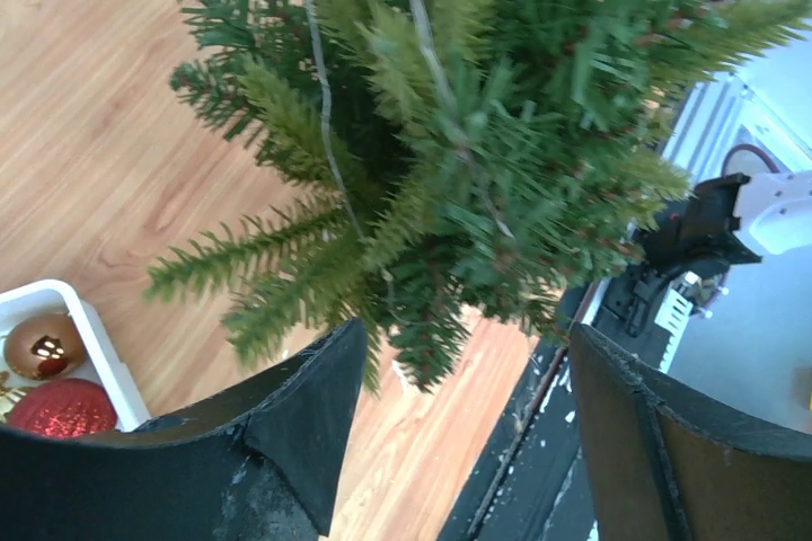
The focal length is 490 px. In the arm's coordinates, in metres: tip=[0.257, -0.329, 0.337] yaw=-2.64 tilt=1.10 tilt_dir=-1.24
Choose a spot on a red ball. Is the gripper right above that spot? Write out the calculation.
Red ball: pixel (63, 410)
Going straight down, the gripper lands at: (347, 353)
Gap right in the image ≈ -0.184 m
Gap up in the image ≈ -0.043 m
Image right, in the arm's axes = (cos(yaw), sin(yaw)) = (cos(-2.64), sin(-2.64)) = (-0.877, -0.481)
Image up, in the arm's axes = (-sin(yaw), cos(yaw)) = (0.481, -0.877)
Move = gap right · image right + gap up · image up = -0.184 · (-0.877, -0.481) + (-0.043) · (0.481, -0.877) = (0.141, 0.126) m
New position = tip + move = (0.257, -0.329) + (0.141, 0.126) = (0.398, -0.203) m
Length of the move = √(0.141² + 0.126²) = 0.189 m
Lined up (within 0.02 m)? 0.189 ≥ 0.02, so no
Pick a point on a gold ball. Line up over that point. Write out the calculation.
Gold ball: pixel (46, 354)
Going straight down, the gripper lands at: (347, 353)
Gap right in the image ≈ -0.210 m
Gap up in the image ≈ -0.007 m
Image right, in the arm's axes = (cos(yaw), sin(yaw)) = (cos(-2.64), sin(-2.64)) = (-0.877, -0.481)
Image up, in the arm's axes = (-sin(yaw), cos(yaw)) = (0.481, -0.877)
Move = gap right · image right + gap up · image up = -0.210 · (-0.877, -0.481) + (-0.007) · (0.481, -0.877) = (0.181, 0.107) m
New position = tip + move = (0.257, -0.329) + (0.181, 0.107) = (0.438, -0.222) m
Length of the move = √(0.181² + 0.107²) = 0.210 m
Lined up before moving (within 0.02 m)? 0.210 ≥ 0.02, so no
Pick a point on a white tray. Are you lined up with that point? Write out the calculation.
White tray: pixel (46, 295)
Going straight down, the gripper lands at: (347, 353)
Gap right in the image ≈ -0.210 m
Gap up in the image ≈ 0.032 m
Image right, in the arm's axes = (cos(yaw), sin(yaw)) = (cos(-2.64), sin(-2.64)) = (-0.877, -0.481)
Image up, in the arm's axes = (-sin(yaw), cos(yaw)) = (0.481, -0.877)
Move = gap right · image right + gap up · image up = -0.210 · (-0.877, -0.481) + 0.032 · (0.481, -0.877) = (0.200, 0.073) m
New position = tip + move = (0.257, -0.329) + (0.200, 0.073) = (0.457, -0.256) m
Length of the move = √(0.200² + 0.073²) = 0.213 m
Lined up (within 0.02 m)? 0.213 ≥ 0.02, so no
